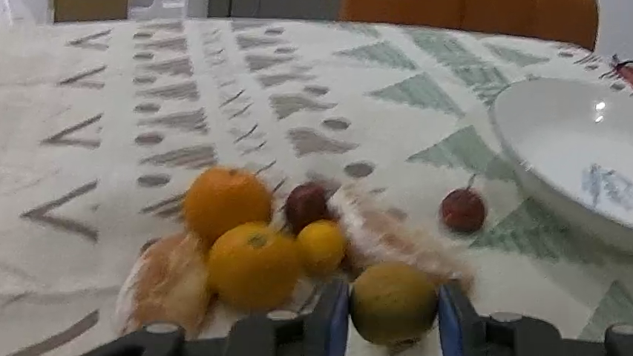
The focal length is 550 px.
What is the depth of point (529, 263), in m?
0.29
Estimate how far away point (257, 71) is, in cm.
42.5
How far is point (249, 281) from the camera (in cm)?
21.8
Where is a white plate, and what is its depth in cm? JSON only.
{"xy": [611, 163], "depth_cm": 39.9}
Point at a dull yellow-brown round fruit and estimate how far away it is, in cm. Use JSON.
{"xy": [392, 307], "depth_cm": 14.0}
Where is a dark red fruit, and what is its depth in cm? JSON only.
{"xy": [462, 210], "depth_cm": 30.0}
